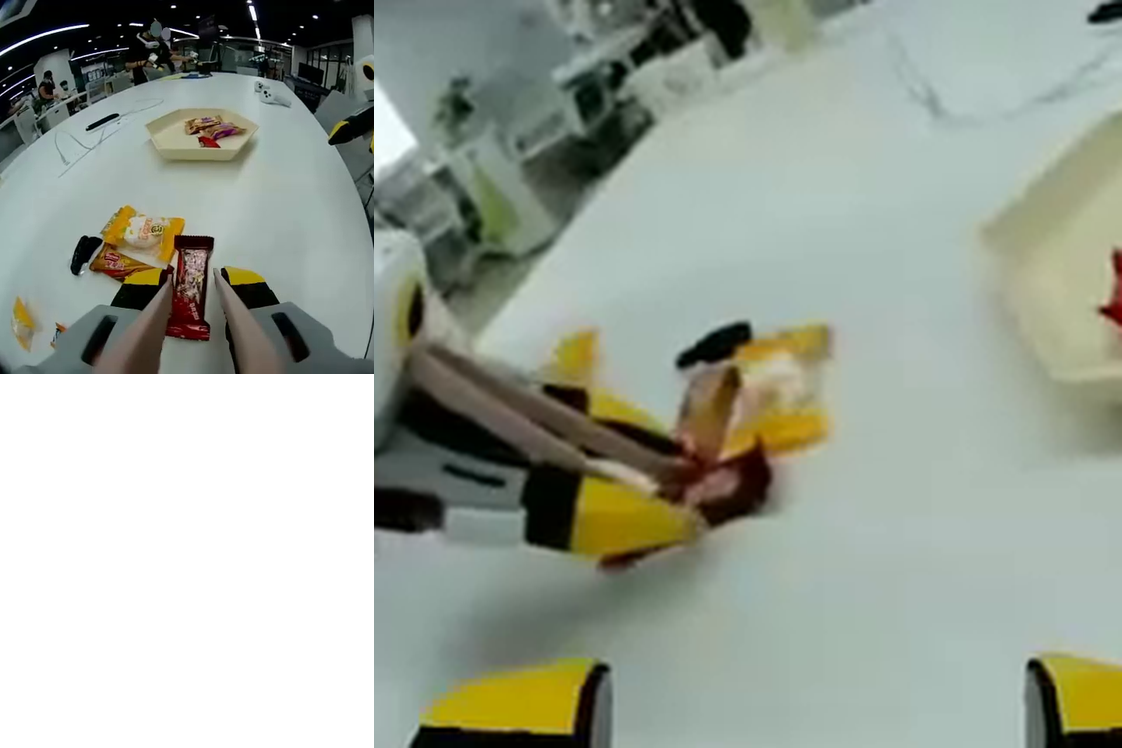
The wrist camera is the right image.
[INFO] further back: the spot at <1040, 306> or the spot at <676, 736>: the spot at <1040, 306>
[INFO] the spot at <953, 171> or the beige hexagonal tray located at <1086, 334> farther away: the spot at <953, 171>
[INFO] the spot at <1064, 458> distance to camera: 24.2 cm
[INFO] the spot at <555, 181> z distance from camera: 376.3 cm
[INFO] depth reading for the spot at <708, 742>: 23.5 cm
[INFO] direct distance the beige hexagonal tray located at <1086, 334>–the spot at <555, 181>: 381.6 cm
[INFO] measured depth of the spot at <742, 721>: 23.4 cm
